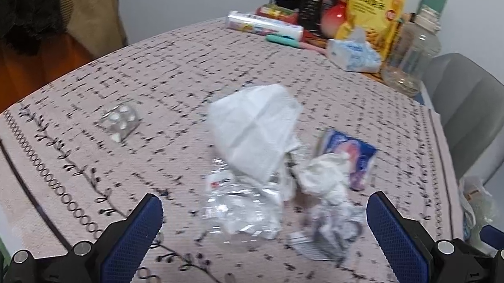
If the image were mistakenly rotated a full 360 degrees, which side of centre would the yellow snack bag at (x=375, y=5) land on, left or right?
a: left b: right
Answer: b
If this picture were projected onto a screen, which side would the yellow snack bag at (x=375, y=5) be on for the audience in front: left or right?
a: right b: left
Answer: a
